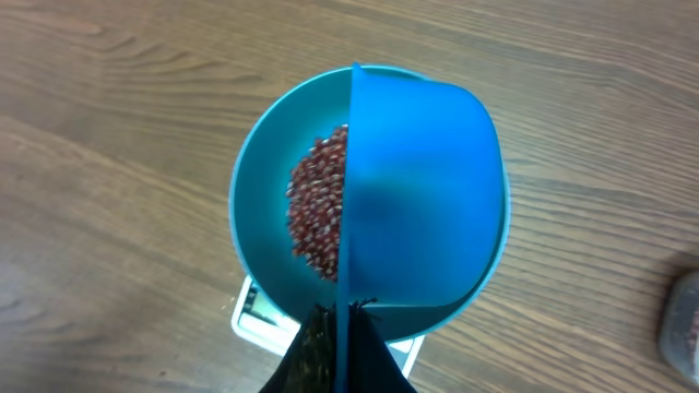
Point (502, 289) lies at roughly 11.5 inches from the camera.
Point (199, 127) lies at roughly 13.3 inches from the camera.
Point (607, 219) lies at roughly 11.3 inches from the camera.
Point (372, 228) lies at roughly 3.9 inches from the camera.
